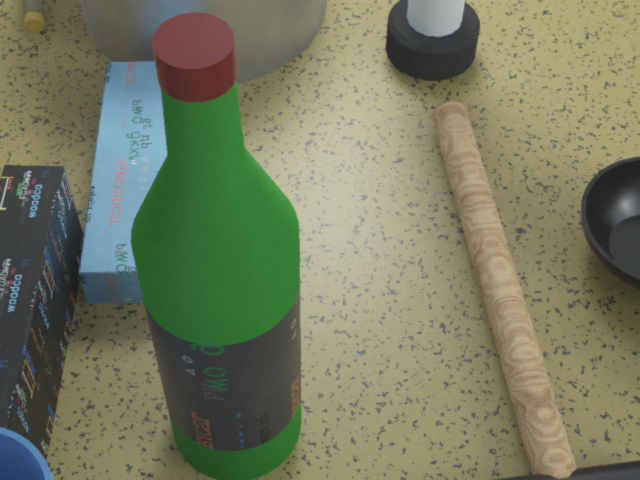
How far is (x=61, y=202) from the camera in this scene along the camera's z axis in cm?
62.9

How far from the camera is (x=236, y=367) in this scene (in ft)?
1.632

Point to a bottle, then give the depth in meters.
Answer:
[218, 267], 0.443 meters

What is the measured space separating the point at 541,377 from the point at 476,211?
12.6cm

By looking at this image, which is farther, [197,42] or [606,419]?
[606,419]

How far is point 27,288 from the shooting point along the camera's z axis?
1.902 ft

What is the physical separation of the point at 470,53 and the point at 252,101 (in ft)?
0.547

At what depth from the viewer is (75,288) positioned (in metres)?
0.669

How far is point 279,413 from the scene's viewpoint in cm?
55.7

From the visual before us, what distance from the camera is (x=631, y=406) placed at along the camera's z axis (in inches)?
24.86

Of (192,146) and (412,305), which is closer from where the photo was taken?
(192,146)

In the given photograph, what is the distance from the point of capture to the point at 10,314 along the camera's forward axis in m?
0.569

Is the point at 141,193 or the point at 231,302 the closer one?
the point at 231,302

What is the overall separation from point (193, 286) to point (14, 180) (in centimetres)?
22.6

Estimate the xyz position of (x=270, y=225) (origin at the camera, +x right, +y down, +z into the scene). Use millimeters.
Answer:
(-21, -6, 449)

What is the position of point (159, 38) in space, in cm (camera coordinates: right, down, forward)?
(-5.8, -7.3, 38.2)

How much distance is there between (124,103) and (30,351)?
0.225m

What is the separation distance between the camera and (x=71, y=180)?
733 millimetres
